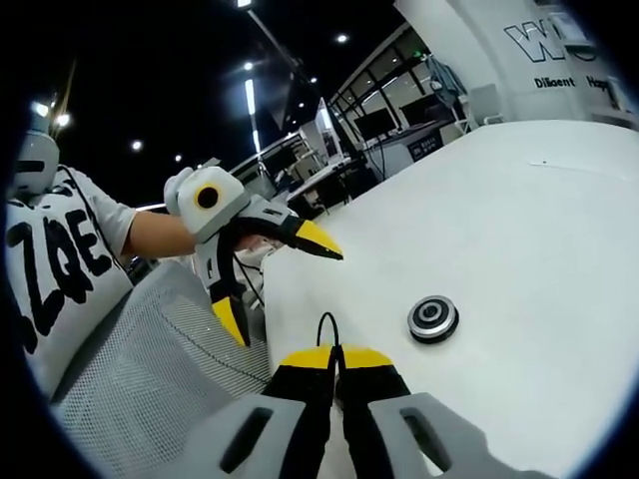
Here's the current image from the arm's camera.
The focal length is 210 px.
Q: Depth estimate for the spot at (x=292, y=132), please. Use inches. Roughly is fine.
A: 196 inches.
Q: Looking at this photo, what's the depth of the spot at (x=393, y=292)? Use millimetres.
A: 227 millimetres.
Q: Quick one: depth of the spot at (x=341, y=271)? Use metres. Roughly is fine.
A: 0.33 metres.
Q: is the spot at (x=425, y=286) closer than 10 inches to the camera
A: Yep.
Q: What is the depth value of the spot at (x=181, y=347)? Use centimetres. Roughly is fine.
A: 17 centimetres.
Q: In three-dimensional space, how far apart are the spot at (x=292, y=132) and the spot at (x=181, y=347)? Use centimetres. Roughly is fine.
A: 578 centimetres.
